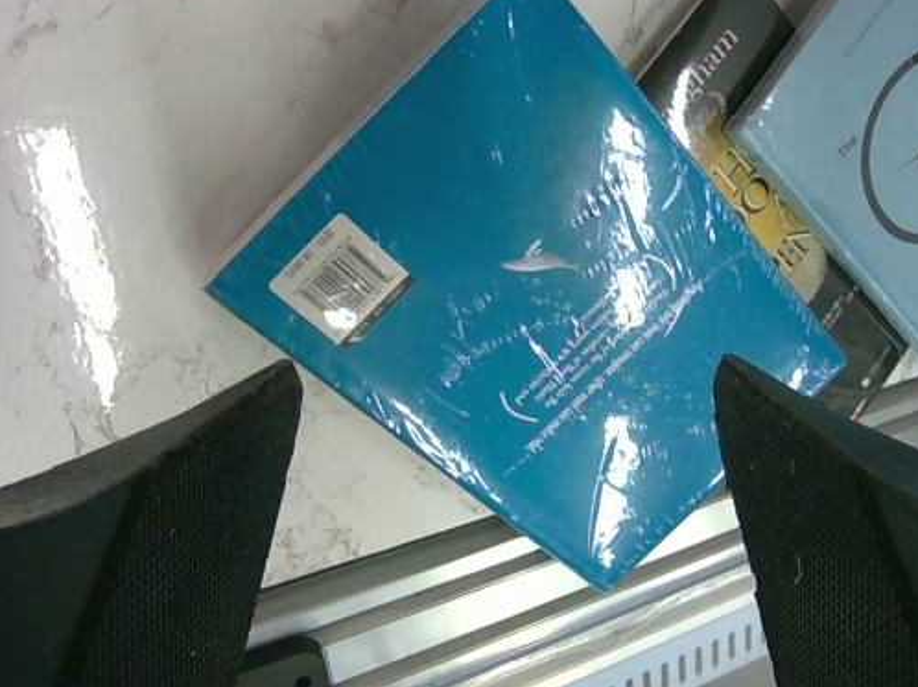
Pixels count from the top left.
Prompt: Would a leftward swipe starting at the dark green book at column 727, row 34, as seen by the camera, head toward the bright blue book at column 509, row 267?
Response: Yes.

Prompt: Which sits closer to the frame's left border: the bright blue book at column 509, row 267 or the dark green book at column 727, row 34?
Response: The bright blue book.

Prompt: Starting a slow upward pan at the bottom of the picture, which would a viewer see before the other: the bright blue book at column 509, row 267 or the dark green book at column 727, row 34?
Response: The bright blue book.

